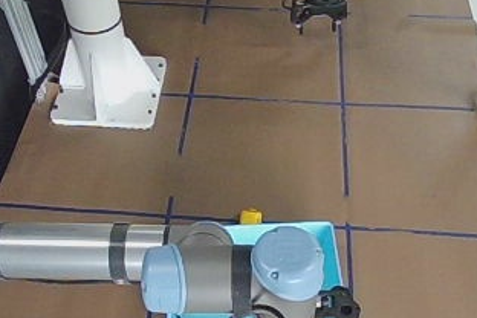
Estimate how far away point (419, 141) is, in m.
1.394
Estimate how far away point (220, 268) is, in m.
0.592
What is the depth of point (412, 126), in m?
1.421
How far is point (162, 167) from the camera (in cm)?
134.0
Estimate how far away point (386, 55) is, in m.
1.580
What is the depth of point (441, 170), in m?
1.340
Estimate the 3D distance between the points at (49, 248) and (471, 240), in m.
0.895
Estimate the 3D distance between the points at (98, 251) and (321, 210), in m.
0.660
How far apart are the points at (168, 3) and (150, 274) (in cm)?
135.2
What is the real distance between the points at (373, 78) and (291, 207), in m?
0.506
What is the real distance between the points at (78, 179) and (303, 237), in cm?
86.6
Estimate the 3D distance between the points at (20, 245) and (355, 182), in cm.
81.7
